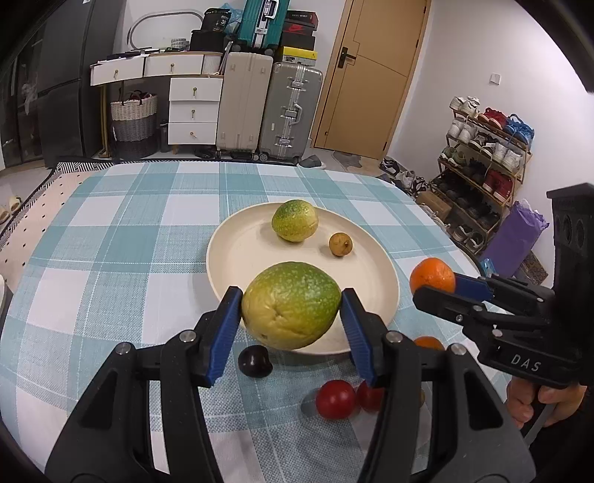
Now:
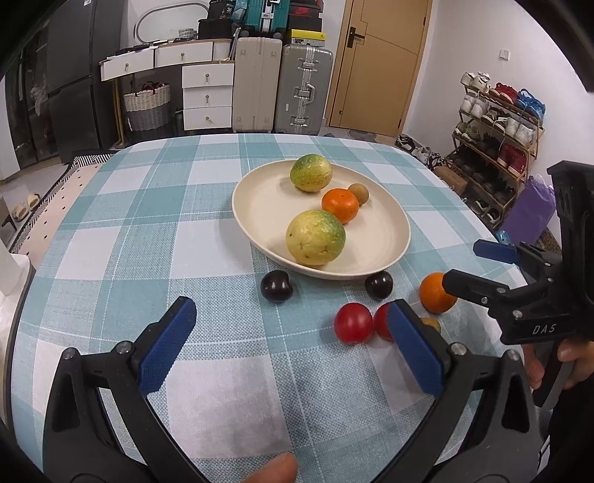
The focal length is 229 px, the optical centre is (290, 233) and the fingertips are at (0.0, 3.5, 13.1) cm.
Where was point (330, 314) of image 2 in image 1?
[312, 388]
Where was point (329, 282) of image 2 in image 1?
[311, 356]
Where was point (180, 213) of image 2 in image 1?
[152, 261]
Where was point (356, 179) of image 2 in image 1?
[342, 224]
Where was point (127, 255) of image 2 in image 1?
[96, 308]
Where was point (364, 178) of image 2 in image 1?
[349, 224]
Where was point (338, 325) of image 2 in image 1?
[320, 402]
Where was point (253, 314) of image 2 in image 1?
[231, 389]
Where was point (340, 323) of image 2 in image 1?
[322, 401]
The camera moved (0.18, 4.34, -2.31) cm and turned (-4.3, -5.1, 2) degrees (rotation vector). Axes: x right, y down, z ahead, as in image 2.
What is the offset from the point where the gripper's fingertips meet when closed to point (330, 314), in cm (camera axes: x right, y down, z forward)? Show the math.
Match in image 1: (312, 388)
Lens distortion: too large to triangulate
Depth by eye ≈ 18.8 cm
Right of the camera ≈ 3.5 cm
Down from the camera ≈ 7.0 cm
Offset = (right, down, depth) - fingertips = (3.5, 7.0, 18.8) - (0.0, 3.5, 13.1) = (3.5, 3.5, 5.7) cm
Would the fingertips close on that exact spot? no
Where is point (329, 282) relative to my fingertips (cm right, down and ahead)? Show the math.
Match in image 1: (311, 356)
Lens distortion: too large to triangulate
Depth by eye ≈ 21.3 cm
Right of the camera ≈ 3.7 cm
Down from the camera ≈ 4.7 cm
Offset = (right, down, depth) - fingertips = (3.7, 4.7, 21.3) - (0.0, 3.5, 13.1) = (3.7, 1.2, 8.2) cm
Would the fingertips close on that exact spot? no
